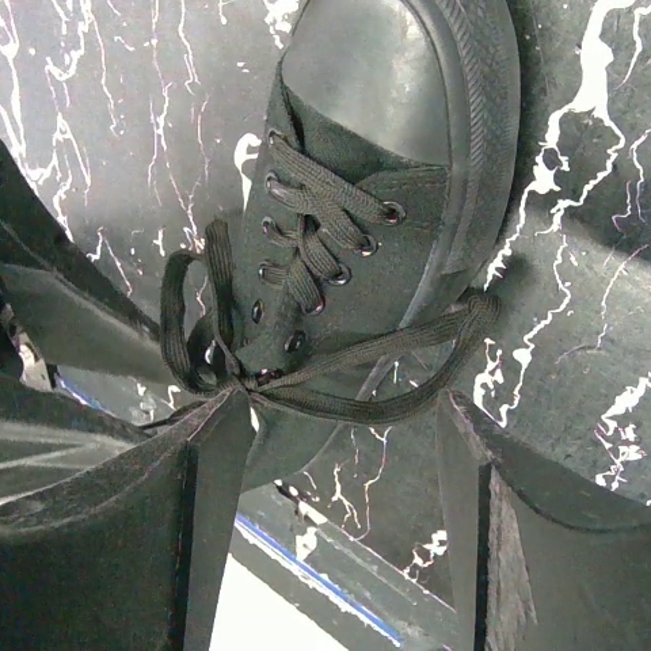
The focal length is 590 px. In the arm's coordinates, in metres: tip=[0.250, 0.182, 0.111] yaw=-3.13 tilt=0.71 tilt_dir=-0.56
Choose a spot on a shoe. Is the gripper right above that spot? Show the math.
Shoe: at (354, 250)
Spot straight below the gripper: (498, 274)
Error right in the picture ~ -0.034 m
Error up in the picture ~ 0.016 m
Picture right, in the arm's axes = (cos(yaw), sin(yaw)) = (cos(-3.13), sin(-3.13)) = (-1.000, -0.012)
Picture up, in the arm's axes = (-sin(yaw), cos(yaw)) = (0.012, -1.000)
Move = error right * picture right + error up * picture up = -0.034 * (-1.000, -0.012) + 0.016 * (0.012, -1.000) = (0.034, -0.016) m
New position = tip + move = (0.250, 0.182) + (0.034, -0.016) = (0.284, 0.166) m
Distance to move = sqrt(0.034**2 + (-0.016)**2) = 0.038 m
Lined up (within 0.02 m)? 0.038 >= 0.02, so no
